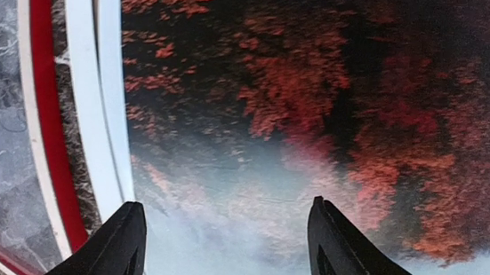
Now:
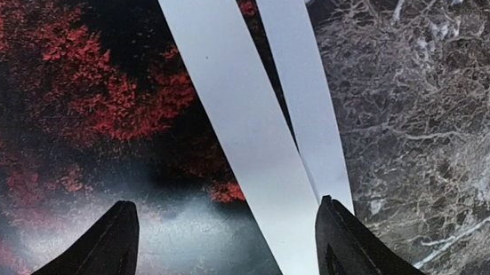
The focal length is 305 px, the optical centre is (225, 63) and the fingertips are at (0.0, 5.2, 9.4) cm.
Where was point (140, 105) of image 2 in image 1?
out of view
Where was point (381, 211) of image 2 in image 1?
out of view
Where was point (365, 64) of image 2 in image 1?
out of view
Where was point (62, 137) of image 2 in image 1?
[474, 28]
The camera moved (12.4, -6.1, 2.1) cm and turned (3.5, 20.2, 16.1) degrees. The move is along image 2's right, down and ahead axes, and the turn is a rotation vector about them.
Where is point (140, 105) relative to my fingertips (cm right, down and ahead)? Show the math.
In image 1: out of view, so can't triangulate
Depth by eye ≈ 11.0 cm
Right of the camera = (x - centre x) · depth / focal length = (140 - 225) · 11.0 / 305 = -3.1 cm
Down from the camera = (y - centre y) · depth / focal length = (105 - 63) · 11.0 / 305 = 1.5 cm
From the fingertips = (right, down, depth) - fingertips = (-3.1, 1.5, 11.0) - (0.0, 5.2, 9.4) = (-3.1, -3.7, 1.6) cm
Would the fingertips close on that exact spot? no
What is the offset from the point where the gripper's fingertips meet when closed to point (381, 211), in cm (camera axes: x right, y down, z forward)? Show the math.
In image 1: out of view, so can't triangulate
Depth by eye ≈ 11.9 cm
Right of the camera ≈ 7.3 cm
Down from the camera ≈ 7.0 cm
From the fingertips = (right, down, depth) - fingertips = (7.3, 7.0, 11.9) - (0.0, 5.2, 9.4) = (7.3, 1.8, 2.5) cm
Would the fingertips close on that exact spot? no
